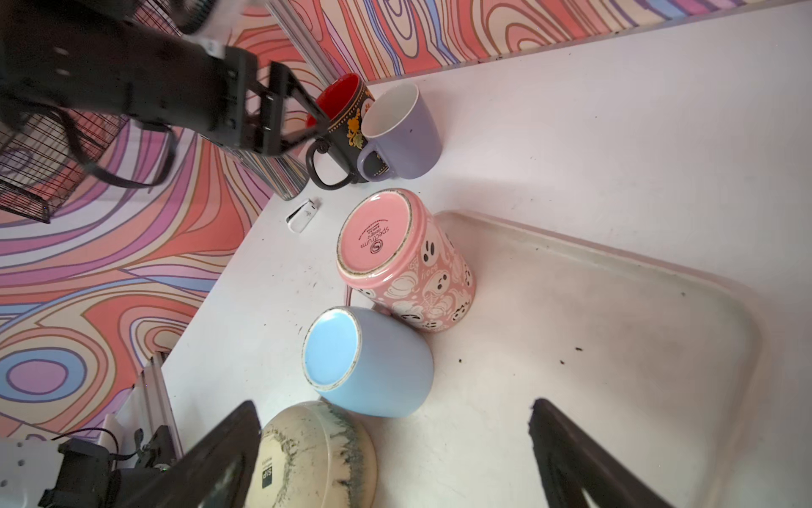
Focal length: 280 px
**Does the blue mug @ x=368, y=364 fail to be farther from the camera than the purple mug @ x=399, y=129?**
yes

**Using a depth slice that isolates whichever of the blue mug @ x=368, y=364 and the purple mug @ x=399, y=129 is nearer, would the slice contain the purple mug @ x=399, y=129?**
no

